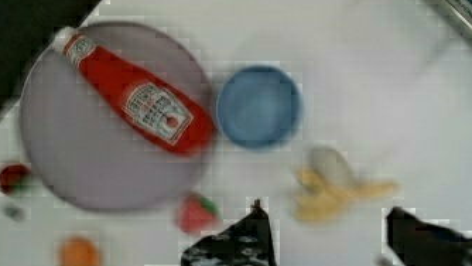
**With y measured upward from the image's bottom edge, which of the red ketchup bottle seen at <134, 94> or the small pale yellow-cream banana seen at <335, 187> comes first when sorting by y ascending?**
The small pale yellow-cream banana.

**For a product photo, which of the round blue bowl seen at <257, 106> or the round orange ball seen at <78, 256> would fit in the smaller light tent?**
The round orange ball.

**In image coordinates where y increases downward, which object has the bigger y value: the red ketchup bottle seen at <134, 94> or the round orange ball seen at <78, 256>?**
The round orange ball.

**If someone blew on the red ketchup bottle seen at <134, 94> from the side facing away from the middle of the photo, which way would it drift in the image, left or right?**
Right.

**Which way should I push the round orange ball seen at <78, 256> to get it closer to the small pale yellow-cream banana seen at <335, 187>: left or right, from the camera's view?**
Right.

